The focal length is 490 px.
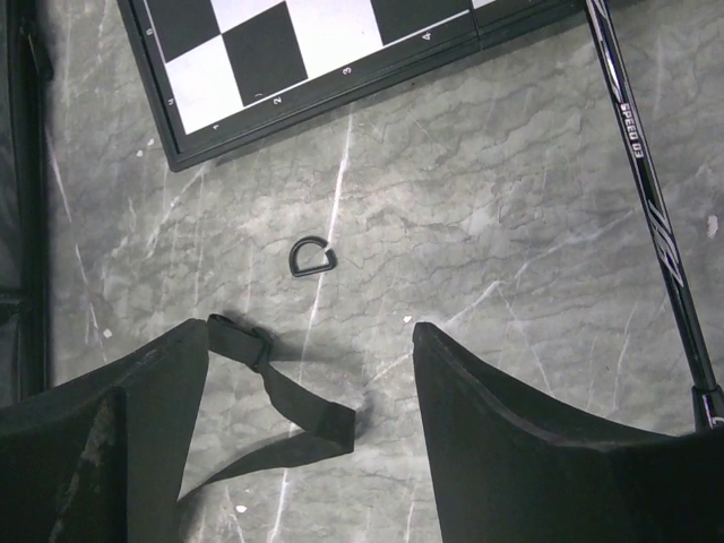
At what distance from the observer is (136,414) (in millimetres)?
92

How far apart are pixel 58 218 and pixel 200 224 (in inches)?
4.46

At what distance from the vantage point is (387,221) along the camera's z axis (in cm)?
23.9

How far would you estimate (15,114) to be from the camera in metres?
0.293

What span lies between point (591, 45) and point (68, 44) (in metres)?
0.280

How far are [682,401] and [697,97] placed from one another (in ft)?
0.403

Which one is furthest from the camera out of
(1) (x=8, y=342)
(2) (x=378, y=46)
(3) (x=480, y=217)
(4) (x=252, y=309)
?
(1) (x=8, y=342)

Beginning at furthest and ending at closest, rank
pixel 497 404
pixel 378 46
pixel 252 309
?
pixel 252 309 > pixel 378 46 > pixel 497 404

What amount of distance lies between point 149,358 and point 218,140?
157mm

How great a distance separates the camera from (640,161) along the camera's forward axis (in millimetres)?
178

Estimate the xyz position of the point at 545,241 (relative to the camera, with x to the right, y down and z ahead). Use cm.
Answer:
(8.0, -1.3, 22.0)

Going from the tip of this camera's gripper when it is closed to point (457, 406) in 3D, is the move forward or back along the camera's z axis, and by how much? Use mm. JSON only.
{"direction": "back", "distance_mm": 50}

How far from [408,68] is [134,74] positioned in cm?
16.4

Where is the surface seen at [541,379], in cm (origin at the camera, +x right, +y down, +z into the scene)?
(8.2, 5.0, 23.2)

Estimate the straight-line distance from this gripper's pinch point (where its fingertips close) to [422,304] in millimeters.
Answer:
105

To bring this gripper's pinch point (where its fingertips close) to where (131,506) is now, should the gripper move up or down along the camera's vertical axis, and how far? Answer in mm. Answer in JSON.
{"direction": "down", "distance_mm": 27}

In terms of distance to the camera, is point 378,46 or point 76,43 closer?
point 378,46

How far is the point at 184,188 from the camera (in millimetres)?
272

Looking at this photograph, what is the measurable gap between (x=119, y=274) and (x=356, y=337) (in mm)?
160

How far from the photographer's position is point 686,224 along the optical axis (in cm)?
20.3

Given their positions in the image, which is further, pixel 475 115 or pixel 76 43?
pixel 76 43

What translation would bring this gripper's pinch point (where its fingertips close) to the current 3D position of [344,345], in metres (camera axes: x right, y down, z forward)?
(0.007, 0.021, 0.112)

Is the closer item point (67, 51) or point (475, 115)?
point (475, 115)

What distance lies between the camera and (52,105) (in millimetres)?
289

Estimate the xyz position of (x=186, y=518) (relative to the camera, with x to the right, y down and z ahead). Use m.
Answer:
(-0.120, 0.168, 0.324)

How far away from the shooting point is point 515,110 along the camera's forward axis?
0.213 meters

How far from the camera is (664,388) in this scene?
217 millimetres
